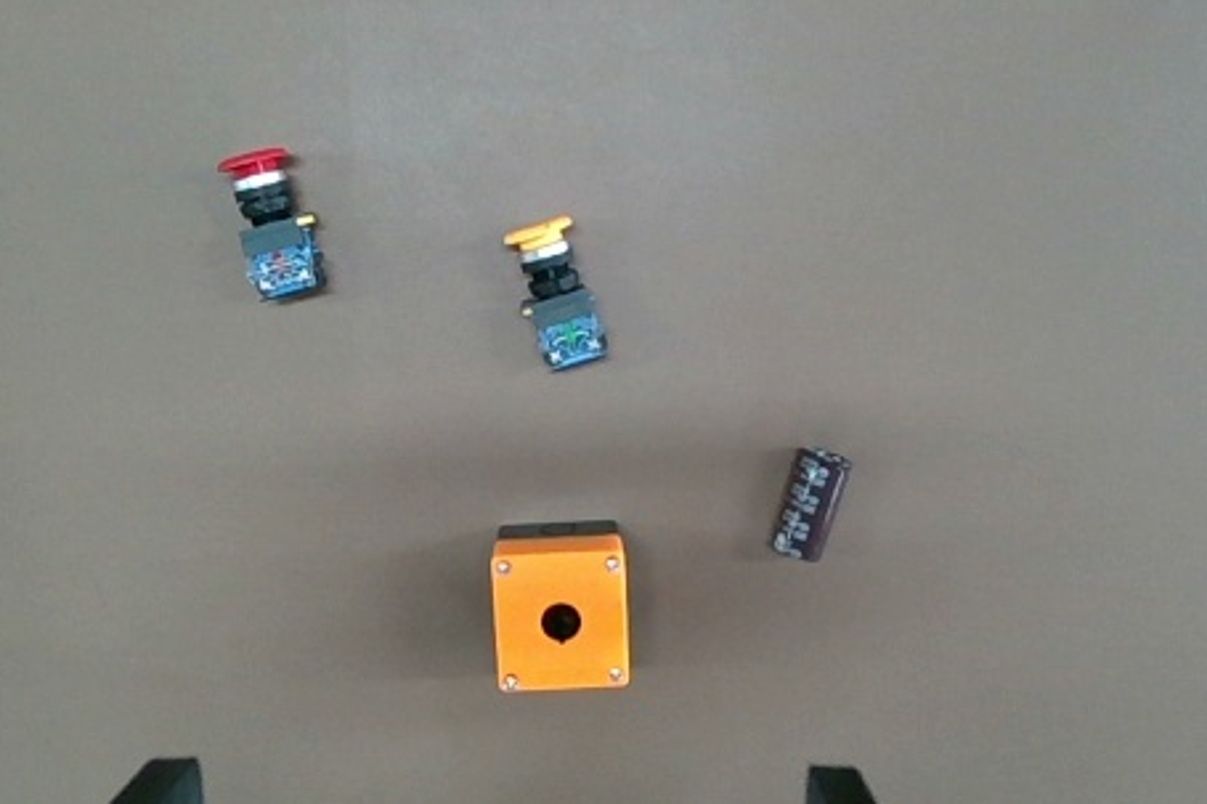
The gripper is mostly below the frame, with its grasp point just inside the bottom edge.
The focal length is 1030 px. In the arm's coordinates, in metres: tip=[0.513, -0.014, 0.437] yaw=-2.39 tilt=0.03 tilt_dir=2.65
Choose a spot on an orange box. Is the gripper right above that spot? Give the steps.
Orange box: pixel (561, 574)
Spot straight below the gripper: (549, 412)
Error right in the picture: about 0.006 m
Error up in the picture: about -0.080 m
Picture right, in the arm's axes = (cos(yaw), sin(yaw)) = (cos(-2.39), sin(-2.39)) = (-0.731, -0.683)
Picture up, in the arm's axes = (-sin(yaw), cos(yaw)) = (0.683, -0.731)
Move = error right * picture right + error up * picture up = 0.006 * (-0.731, -0.683) + (-0.080) * (0.683, -0.731) = (-0.059, 0.054) m
New position = tip + move = (0.513, -0.014) + (-0.059, 0.054) = (0.454, 0.040) m
Length of the move = sqrt((-0.059)^2 + 0.054^2) = 0.080 m
Lined up (within 0.02 m)? 0.080 >= 0.02, so no
